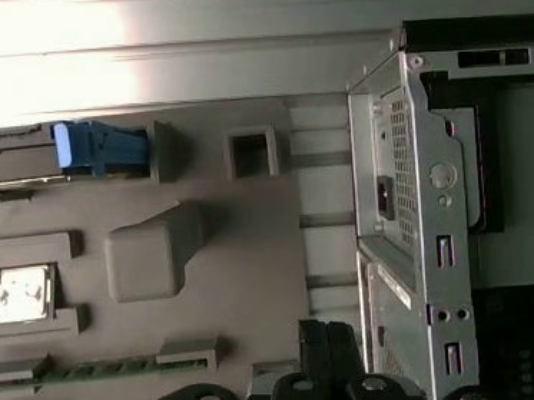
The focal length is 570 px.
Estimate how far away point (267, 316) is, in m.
0.36
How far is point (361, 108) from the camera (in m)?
0.37
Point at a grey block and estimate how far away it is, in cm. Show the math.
Pixel: (149, 253)
Endpoints: (150, 217), (159, 297)
Span in pixels = √((159 - 150)² + (297 - 217)²) = 81 px
True span ≈ 3.3 cm
Depth = focal length × true span / span in pixels = 570 × 3.3 / 81 = 23.2 cm
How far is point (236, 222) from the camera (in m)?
0.37
